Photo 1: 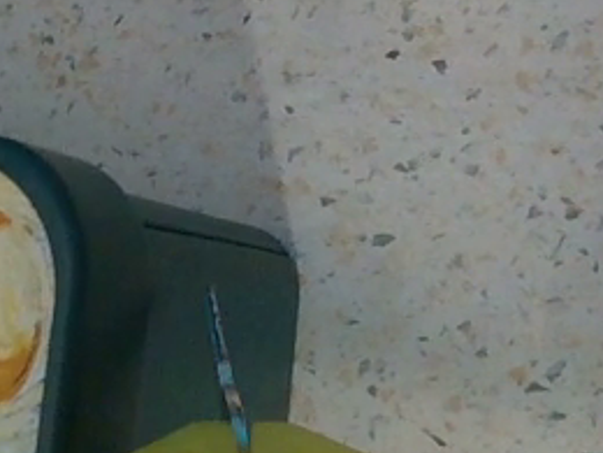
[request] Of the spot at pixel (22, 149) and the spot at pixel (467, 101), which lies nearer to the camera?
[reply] the spot at pixel (22, 149)
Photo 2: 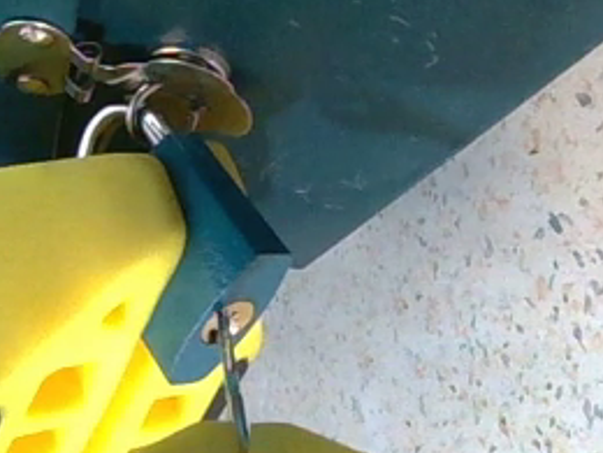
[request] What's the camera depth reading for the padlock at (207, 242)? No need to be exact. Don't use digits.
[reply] five inches
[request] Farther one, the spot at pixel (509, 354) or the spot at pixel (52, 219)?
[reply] the spot at pixel (509, 354)
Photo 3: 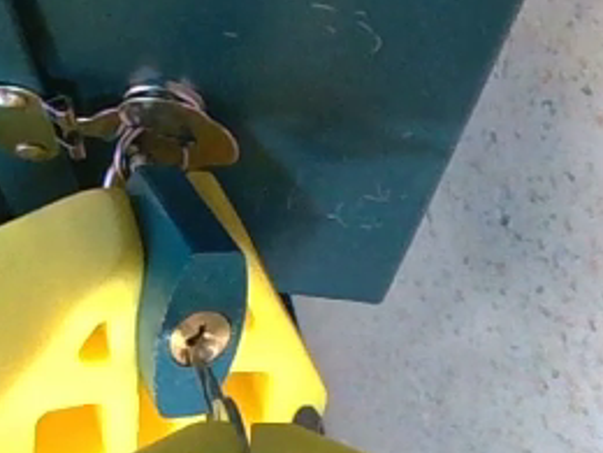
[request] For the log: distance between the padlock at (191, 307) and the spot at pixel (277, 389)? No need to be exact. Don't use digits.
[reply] one inch
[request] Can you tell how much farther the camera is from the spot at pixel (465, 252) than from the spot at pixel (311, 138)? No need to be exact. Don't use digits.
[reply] six inches
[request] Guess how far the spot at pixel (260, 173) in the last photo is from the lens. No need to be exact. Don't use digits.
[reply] six inches
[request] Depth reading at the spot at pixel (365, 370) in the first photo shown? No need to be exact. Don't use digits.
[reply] six inches
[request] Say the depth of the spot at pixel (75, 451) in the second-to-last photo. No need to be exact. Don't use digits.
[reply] five inches
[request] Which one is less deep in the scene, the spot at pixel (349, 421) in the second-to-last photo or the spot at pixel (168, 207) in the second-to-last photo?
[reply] the spot at pixel (168, 207) in the second-to-last photo
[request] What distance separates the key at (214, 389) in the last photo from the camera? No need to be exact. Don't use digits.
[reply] five inches
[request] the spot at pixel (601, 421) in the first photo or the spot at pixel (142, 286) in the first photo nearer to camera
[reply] the spot at pixel (142, 286) in the first photo
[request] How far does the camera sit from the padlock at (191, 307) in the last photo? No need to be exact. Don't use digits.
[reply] four inches
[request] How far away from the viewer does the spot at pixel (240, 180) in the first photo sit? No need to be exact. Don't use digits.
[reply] seven inches
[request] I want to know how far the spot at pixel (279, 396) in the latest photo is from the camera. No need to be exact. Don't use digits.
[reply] five inches
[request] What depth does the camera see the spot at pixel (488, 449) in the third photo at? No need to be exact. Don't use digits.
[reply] twelve inches
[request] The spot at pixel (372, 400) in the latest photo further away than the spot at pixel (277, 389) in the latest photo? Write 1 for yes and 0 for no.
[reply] 1
